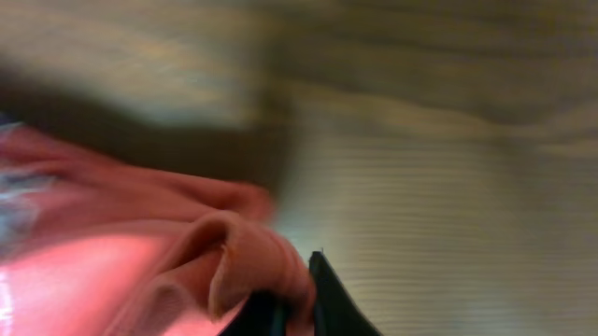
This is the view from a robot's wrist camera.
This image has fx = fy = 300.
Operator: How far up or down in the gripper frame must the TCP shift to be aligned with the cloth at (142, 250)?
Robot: 27 mm down
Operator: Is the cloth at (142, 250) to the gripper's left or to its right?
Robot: Left
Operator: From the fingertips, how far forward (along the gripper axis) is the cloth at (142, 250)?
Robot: 44 mm
